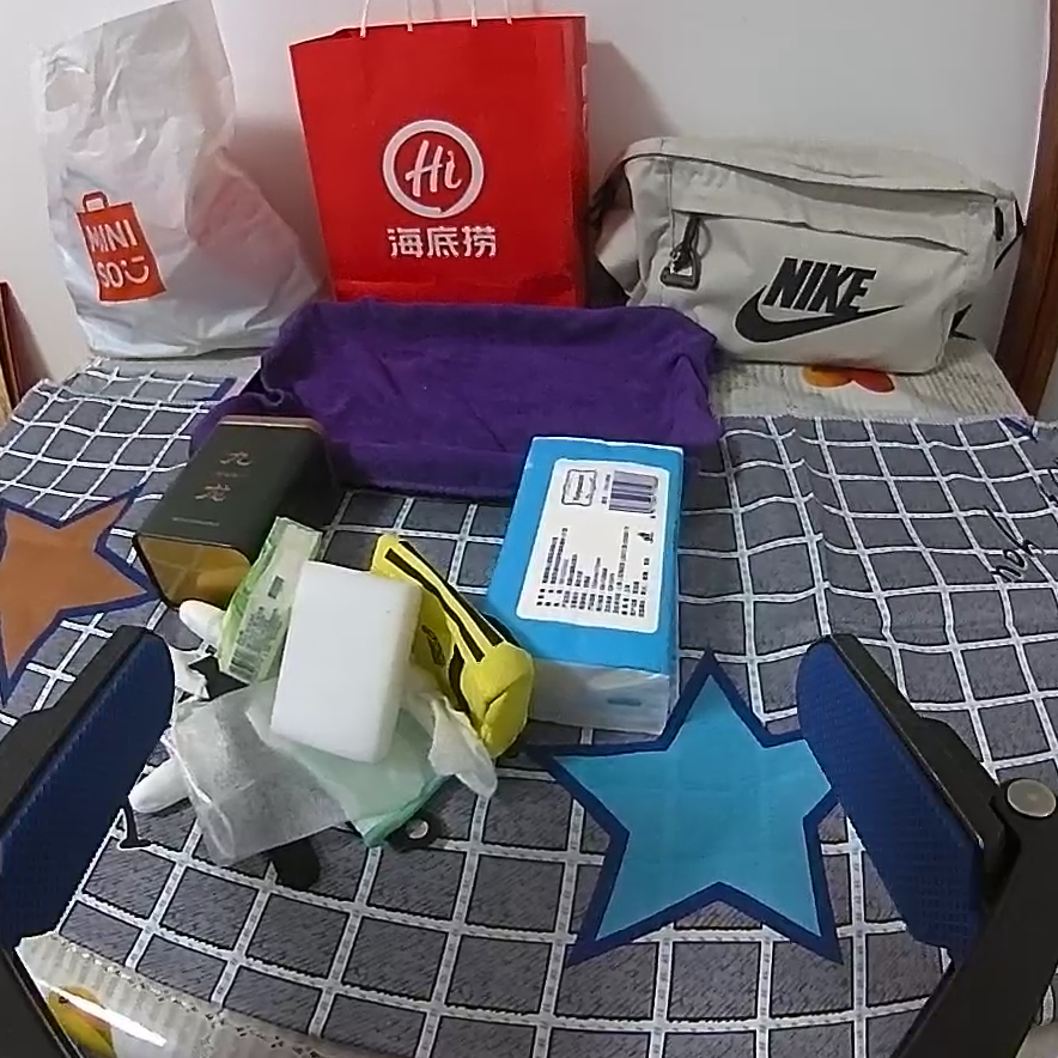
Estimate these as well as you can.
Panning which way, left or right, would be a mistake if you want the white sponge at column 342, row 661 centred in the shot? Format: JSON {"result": "right"}
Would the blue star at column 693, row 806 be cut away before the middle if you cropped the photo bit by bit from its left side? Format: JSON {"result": "no"}
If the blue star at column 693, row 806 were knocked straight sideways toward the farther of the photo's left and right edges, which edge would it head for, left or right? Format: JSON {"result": "left"}
